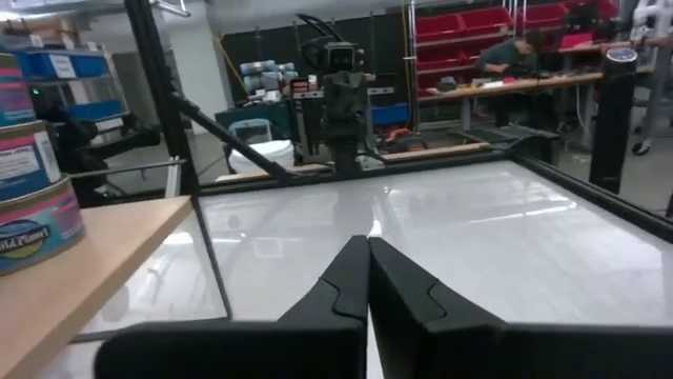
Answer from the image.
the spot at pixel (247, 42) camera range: 4.88 m
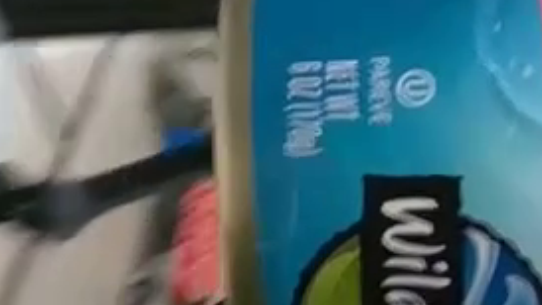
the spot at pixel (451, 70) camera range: 0.06 m
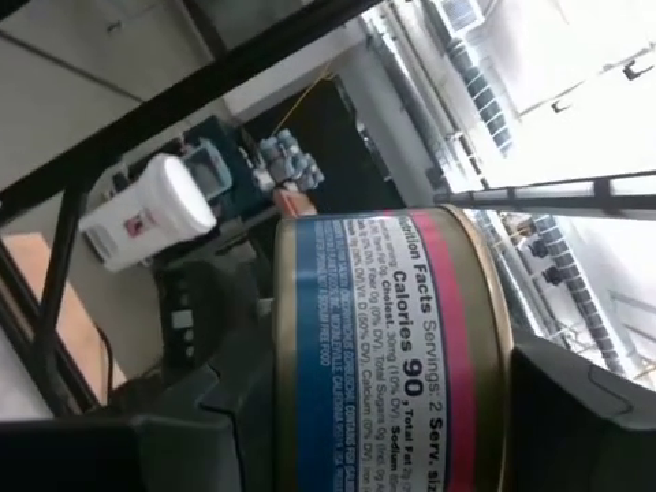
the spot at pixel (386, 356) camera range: 0.08 m
